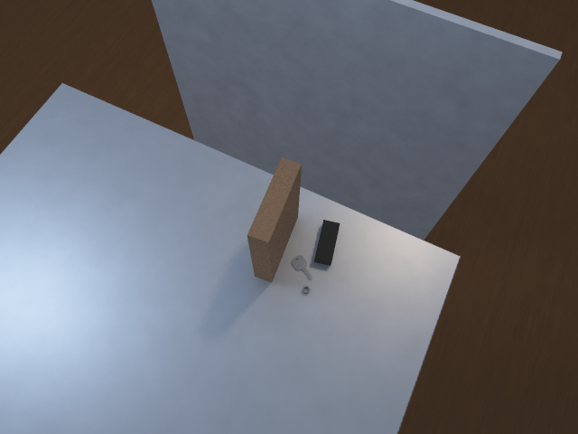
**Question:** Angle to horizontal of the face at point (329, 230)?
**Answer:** 0 deg

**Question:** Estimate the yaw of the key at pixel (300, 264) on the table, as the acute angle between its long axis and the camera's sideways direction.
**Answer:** 55 deg

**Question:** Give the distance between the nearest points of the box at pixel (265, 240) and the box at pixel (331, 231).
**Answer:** 51 mm

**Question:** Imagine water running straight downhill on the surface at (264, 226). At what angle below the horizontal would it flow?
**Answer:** 0 deg

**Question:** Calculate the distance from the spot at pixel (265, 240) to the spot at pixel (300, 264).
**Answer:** 215 mm

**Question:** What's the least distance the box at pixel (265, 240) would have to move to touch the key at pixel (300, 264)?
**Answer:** 20 mm

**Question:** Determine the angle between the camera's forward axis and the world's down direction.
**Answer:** 24 deg

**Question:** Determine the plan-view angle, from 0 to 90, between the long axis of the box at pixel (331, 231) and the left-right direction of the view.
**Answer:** 76 deg

